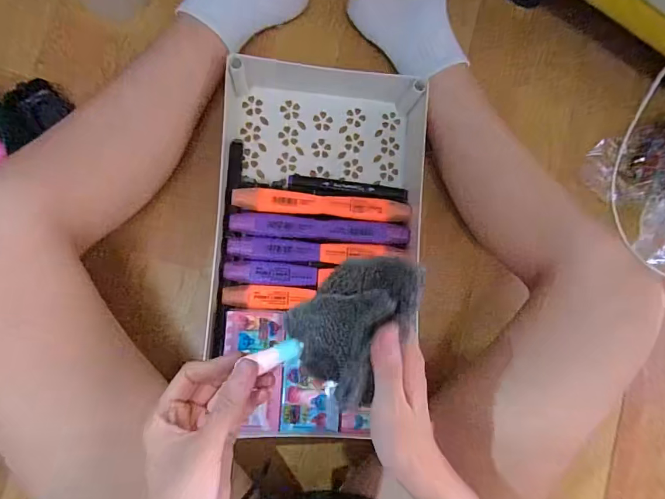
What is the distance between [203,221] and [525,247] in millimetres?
369

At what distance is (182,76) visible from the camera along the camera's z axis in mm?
440

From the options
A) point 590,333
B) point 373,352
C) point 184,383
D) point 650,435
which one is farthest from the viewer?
point 650,435

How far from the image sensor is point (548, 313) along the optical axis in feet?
1.467

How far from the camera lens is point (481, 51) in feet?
1.847

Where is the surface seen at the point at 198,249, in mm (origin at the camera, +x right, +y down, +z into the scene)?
(-160, 0, 497)

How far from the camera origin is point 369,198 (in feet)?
1.591

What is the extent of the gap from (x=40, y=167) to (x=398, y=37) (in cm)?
40.9

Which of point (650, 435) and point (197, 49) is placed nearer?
point (197, 49)

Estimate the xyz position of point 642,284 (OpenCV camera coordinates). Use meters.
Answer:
(0.302, 0.034, 0.403)

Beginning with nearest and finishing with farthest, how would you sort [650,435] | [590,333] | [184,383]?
[184,383] < [590,333] < [650,435]

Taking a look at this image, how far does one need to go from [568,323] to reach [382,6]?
421mm

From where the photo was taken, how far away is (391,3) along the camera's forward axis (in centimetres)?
49.2

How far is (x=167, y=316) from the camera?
48.3cm

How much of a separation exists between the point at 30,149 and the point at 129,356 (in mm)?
206

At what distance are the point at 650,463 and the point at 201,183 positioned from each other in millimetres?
676

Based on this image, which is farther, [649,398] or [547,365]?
[649,398]

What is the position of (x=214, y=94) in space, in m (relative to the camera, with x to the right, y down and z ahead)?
(-0.132, -0.175, 0.465)

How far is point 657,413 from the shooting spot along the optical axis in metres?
0.546

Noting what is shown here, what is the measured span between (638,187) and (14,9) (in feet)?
2.570

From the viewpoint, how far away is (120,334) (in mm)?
398

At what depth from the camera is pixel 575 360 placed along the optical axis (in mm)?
439

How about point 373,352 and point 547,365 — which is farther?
point 547,365
